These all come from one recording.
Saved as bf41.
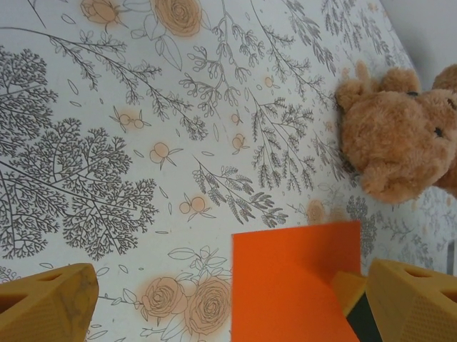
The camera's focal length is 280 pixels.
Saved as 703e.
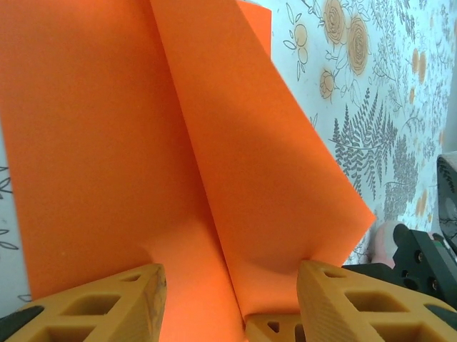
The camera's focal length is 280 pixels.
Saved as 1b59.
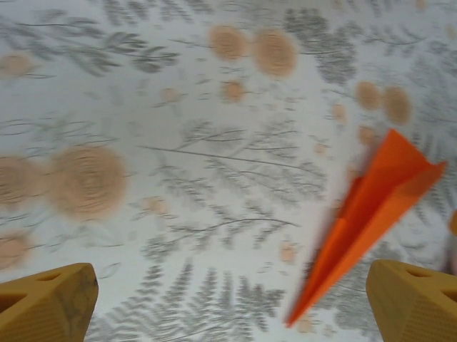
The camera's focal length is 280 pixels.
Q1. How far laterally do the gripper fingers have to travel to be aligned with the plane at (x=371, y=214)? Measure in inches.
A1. My estimate is 4.9 inches to the right.

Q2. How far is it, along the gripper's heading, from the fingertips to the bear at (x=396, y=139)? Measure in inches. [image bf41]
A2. Approx. 7.0 inches.

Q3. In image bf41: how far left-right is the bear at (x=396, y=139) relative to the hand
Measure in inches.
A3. Maybe 6.1 inches to the right.

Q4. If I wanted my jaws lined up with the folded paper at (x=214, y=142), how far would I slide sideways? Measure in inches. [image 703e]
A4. 0.2 inches to the left.

